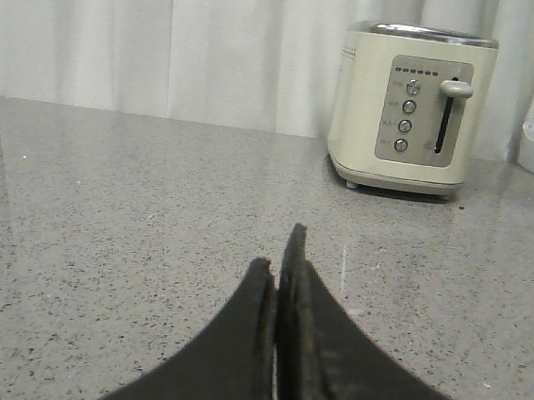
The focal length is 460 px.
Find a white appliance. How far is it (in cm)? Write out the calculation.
Pixel: (413, 81)
Endpoints: (396, 189), (423, 27)
Size in pixels = √((423 − 396)² + (189 − 27)²) = 164 px
Actual size ≈ 16.8 cm
Distance = focal length × actual size ÷ size in pixels = 460 × 16.8 ÷ 164 = 47.1 cm
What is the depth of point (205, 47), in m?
0.723
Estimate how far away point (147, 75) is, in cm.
74.0
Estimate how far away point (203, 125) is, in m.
0.750
